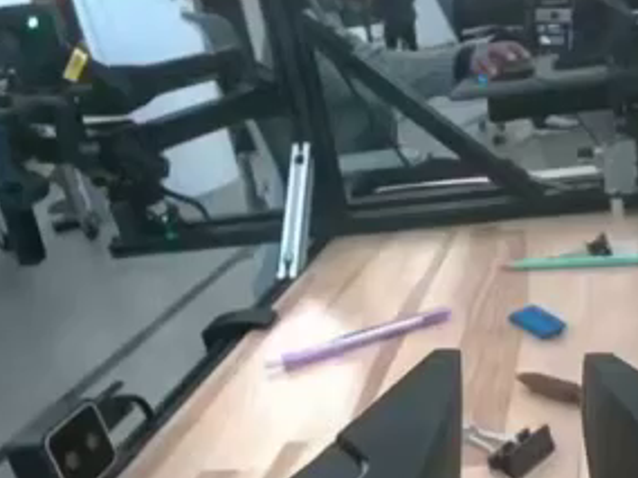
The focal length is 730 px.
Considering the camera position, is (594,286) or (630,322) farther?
(594,286)

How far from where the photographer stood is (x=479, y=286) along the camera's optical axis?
1.973ft

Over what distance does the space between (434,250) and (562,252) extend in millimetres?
129

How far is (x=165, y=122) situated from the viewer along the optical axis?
831mm

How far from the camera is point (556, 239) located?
660mm

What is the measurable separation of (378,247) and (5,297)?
3.515 m

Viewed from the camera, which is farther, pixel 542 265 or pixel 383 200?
pixel 383 200

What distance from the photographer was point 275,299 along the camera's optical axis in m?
0.675

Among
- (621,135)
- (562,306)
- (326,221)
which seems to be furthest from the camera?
(326,221)

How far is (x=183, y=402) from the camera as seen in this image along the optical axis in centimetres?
53.1

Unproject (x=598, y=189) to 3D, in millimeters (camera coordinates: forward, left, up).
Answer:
(699, -282, 50)

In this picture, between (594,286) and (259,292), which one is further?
(259,292)

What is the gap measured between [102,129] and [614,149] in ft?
1.767

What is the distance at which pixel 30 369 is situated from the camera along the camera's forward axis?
2981mm

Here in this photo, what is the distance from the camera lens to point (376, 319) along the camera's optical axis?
1.925ft

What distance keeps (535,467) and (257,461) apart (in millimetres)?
166

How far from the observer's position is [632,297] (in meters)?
0.513

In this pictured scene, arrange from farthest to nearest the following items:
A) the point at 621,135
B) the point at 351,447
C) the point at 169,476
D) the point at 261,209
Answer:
the point at 261,209 → the point at 621,135 → the point at 169,476 → the point at 351,447

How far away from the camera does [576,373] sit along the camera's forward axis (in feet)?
1.437

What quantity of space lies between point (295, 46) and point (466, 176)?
0.244 meters

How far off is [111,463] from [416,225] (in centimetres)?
42.3

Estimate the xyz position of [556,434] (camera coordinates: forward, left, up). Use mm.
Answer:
(386, -131, -109)

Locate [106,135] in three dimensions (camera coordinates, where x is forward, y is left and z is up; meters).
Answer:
(0.835, 0.221, 0.110)
